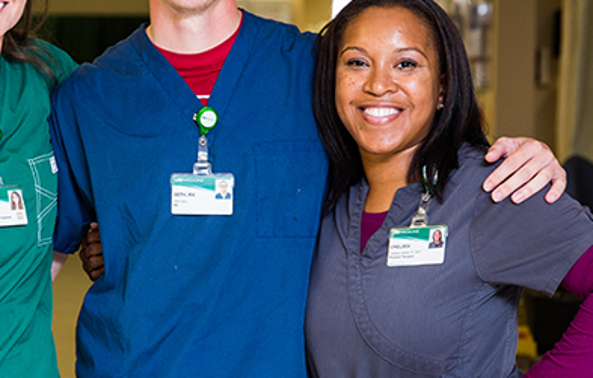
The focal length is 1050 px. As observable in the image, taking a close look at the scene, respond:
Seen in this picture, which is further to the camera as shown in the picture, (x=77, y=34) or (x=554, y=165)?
(x=77, y=34)

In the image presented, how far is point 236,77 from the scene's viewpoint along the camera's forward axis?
1.64 m

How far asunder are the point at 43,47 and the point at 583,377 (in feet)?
3.33

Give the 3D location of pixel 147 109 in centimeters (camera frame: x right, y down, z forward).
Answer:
(-24, -12, 164)

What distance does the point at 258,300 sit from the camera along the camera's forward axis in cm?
159

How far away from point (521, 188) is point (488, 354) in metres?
0.27

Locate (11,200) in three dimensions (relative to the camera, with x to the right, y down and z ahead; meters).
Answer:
(-0.42, 0.02, 1.53)

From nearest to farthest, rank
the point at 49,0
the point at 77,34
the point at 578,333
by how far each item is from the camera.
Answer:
the point at 578,333, the point at 49,0, the point at 77,34

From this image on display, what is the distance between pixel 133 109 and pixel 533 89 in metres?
5.74

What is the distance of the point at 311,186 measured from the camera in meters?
1.65

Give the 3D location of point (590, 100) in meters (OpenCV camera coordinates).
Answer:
(1.63, -0.49, 5.98)

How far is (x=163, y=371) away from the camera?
1.57 m

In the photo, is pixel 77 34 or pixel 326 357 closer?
pixel 326 357

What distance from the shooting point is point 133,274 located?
157 cm

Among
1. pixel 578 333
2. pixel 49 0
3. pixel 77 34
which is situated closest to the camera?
pixel 578 333

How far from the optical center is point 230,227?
5.18 feet

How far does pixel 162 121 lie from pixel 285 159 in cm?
20

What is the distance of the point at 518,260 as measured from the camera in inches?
60.1

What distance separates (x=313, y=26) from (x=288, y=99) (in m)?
11.7

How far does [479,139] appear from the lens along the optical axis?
1654mm

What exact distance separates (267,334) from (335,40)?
476 mm

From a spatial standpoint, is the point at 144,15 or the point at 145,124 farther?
the point at 144,15

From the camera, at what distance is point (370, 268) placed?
1591 mm
